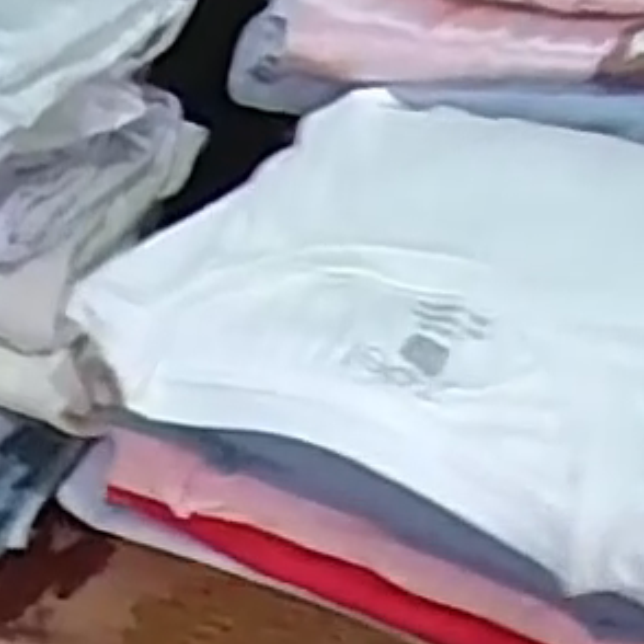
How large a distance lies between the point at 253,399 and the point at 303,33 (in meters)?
0.195

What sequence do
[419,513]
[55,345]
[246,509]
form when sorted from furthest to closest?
[55,345] → [246,509] → [419,513]

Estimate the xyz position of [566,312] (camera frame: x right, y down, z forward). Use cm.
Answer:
(8.5, -0.3, 46.5)

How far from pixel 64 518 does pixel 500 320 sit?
0.725 feet

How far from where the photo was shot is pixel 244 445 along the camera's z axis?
0.482 metres

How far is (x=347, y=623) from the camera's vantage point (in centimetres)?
49.0

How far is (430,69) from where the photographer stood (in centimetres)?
58.6

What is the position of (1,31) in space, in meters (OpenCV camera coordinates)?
(-0.125, -0.114, 0.544)

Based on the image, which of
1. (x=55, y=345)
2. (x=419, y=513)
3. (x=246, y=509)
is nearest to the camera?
(x=419, y=513)

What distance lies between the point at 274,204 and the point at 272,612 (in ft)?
0.507

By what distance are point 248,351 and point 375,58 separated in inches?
6.96

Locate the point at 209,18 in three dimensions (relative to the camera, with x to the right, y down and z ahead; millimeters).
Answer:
(-65, -176, 791)

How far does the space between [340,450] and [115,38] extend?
0.740ft

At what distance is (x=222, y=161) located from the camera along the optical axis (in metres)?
0.822

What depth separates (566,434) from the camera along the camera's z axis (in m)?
0.428

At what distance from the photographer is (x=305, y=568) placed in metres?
0.501

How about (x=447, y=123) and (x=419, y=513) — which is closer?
(x=419, y=513)

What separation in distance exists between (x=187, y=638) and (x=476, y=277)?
0.552ft

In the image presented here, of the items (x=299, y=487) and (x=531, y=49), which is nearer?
(x=299, y=487)

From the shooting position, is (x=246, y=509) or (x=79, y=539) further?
(x=79, y=539)

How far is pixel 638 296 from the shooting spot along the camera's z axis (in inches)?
18.45

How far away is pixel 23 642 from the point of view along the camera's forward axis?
0.514 meters

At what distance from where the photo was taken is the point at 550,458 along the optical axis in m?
0.424
